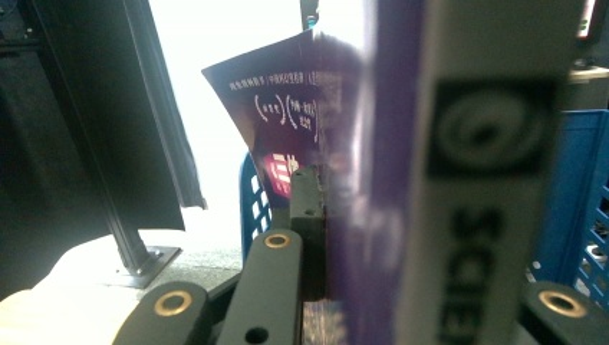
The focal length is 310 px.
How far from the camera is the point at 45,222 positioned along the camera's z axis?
1.297 m

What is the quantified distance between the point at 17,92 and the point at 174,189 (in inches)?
26.25

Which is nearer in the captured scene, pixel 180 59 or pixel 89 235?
pixel 89 235

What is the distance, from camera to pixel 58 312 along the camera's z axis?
18.92 inches

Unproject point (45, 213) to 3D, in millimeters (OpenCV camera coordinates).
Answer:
(-1081, 173, 1294)

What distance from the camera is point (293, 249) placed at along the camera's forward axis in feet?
0.252

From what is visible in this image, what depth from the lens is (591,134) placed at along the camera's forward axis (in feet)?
0.771

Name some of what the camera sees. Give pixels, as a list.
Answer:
- purple cover [287, 122]

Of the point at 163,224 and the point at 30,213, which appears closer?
the point at 30,213

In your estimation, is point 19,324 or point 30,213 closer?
point 19,324

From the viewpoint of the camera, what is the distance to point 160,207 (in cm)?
149.6

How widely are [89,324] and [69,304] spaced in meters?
0.078

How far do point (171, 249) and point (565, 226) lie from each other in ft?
5.598

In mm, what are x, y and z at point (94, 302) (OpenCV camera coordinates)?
(-332, 207, 491)

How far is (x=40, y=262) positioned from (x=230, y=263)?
0.767 m

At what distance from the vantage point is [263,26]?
1613 millimetres

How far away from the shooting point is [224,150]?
1853mm

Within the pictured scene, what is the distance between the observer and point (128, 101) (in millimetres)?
1303
